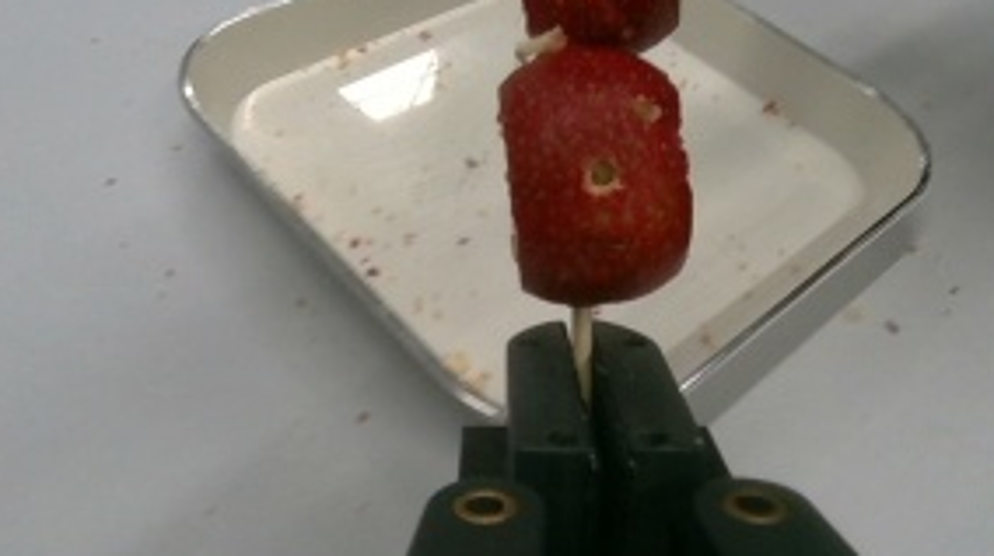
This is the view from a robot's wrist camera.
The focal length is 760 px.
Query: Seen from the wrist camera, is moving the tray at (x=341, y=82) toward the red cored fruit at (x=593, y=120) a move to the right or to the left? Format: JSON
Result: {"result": "right"}
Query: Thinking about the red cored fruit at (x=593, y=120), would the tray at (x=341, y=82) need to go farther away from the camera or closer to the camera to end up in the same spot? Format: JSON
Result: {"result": "closer"}
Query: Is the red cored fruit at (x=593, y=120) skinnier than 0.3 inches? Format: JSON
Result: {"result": false}
